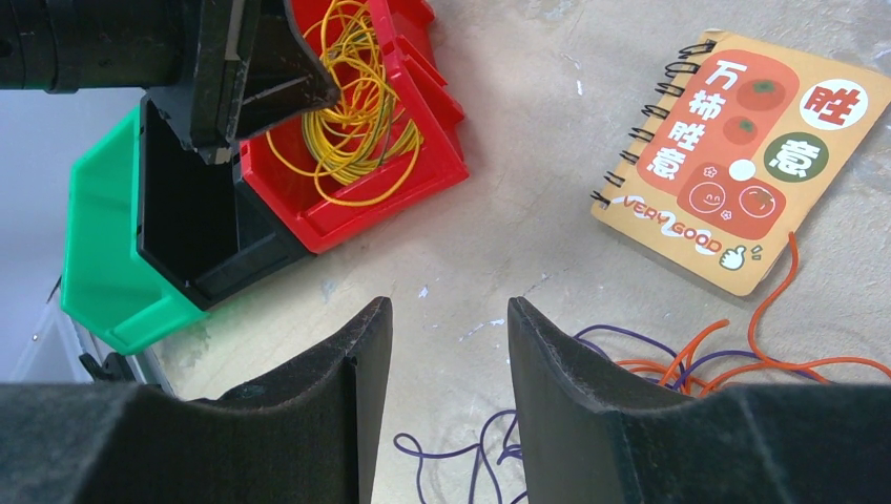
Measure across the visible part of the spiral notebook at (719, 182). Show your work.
Actual size: about 10.4 cm
Edges: (674, 261), (797, 51)
Size in pixels = sqrt((797 - 674)^2 + (261 - 51)^2) = 243 px
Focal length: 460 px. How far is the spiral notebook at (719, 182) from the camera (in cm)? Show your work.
Distance = focal length * actual size / size in pixels = 460 * 10.4 / 243 = 19.7 cm
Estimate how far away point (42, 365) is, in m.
0.547
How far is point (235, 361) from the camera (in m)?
0.370
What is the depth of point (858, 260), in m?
0.180
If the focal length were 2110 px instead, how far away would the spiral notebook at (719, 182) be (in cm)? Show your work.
Distance = focal length * actual size / size in pixels = 2110 * 10.4 / 243 = 90.3 cm
